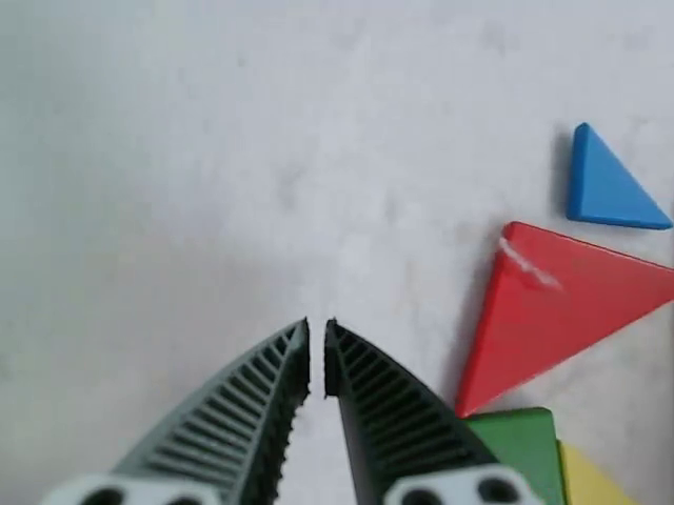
Depth to the spot at x=445, y=360, please.
Roughly 15.6 centimeters.
what is distance between the spot at x=98, y=296 and the spot at x=113, y=459
They're about 5.2 centimeters apart.
If I'm looking through this camera, how far away is the spot at x=43, y=225?
The spot at x=43, y=225 sits about 15.7 centimeters away.
